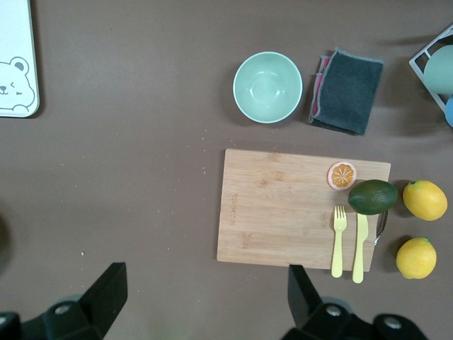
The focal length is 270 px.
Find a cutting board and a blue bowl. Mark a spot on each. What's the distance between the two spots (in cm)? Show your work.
Cutting board: pixel (279, 200), depth ≈ 55.1 cm
Blue bowl: pixel (267, 79), depth ≈ 50.7 cm
Offset across the image ≈ 23.0 cm
Depth offset = 55.1 - 50.7 = 4.4 cm
Total distance = sqrt(offset across the image^2 + depth offset^2) = sqrt(23.0^2 + 4.4^2) = 23.4 cm
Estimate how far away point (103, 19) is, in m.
0.506
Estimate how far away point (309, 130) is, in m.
0.541
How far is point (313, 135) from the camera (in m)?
0.543
